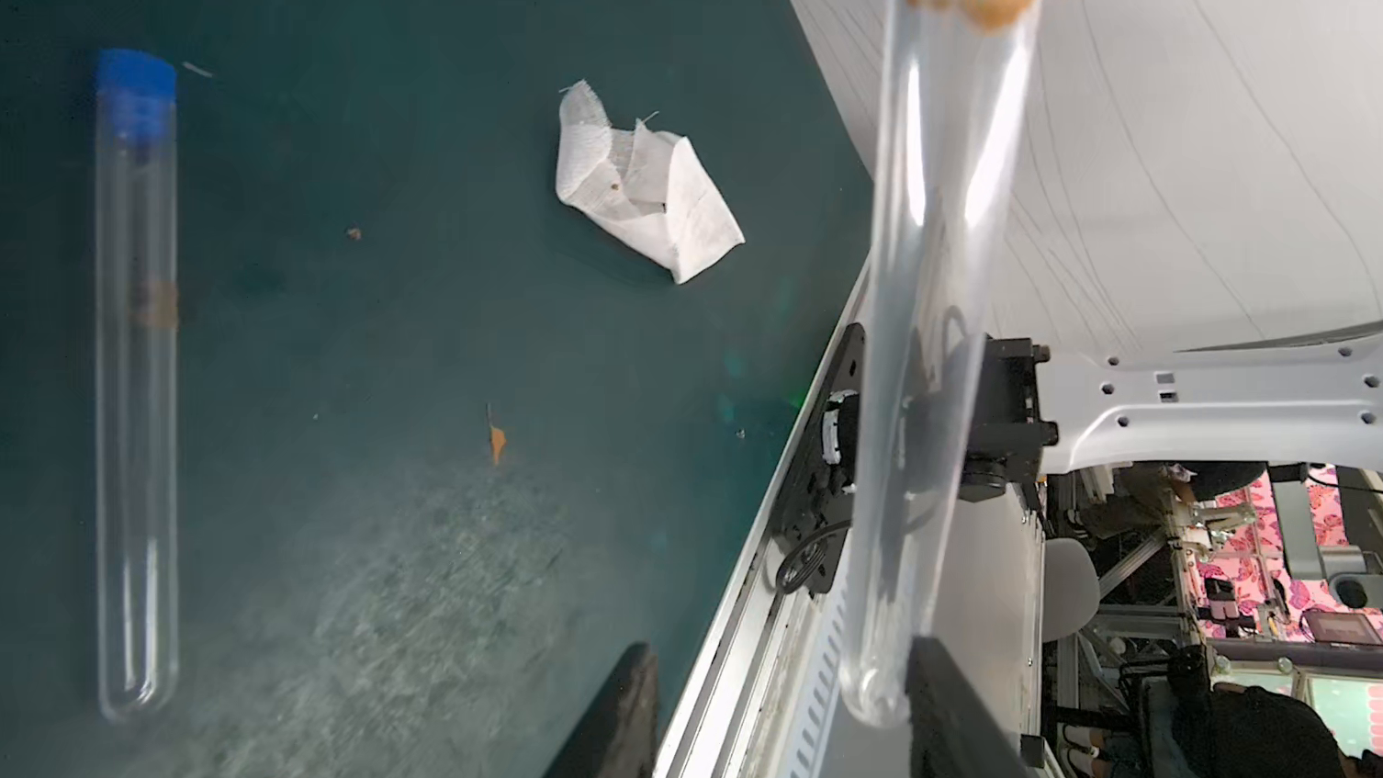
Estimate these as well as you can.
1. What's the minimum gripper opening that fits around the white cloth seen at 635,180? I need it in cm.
5.7
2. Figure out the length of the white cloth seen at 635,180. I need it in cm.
10.5
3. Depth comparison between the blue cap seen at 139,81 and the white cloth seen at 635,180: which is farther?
white cloth
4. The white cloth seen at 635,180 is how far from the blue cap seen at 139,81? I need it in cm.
16.7
